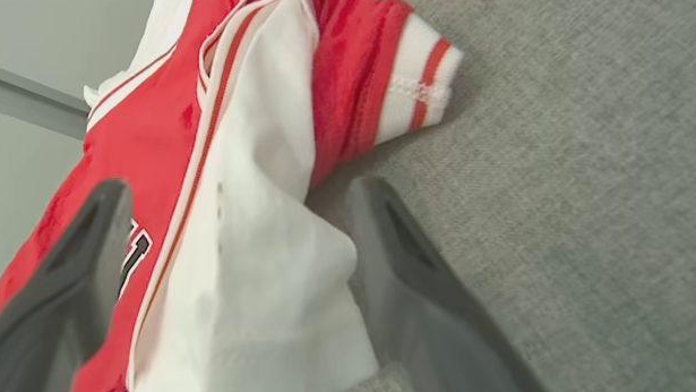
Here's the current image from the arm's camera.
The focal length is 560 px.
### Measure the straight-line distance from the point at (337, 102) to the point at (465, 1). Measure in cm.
Estimated: 4.7 centimetres.

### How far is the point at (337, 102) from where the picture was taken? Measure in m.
Depth: 0.156 metres.

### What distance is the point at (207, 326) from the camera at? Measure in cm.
11.4 centimetres or so.

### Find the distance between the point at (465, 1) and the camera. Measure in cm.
That's 16.6 centimetres.

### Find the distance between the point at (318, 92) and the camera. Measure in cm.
Roughly 15.7 centimetres.

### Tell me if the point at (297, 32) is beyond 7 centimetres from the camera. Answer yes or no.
Yes

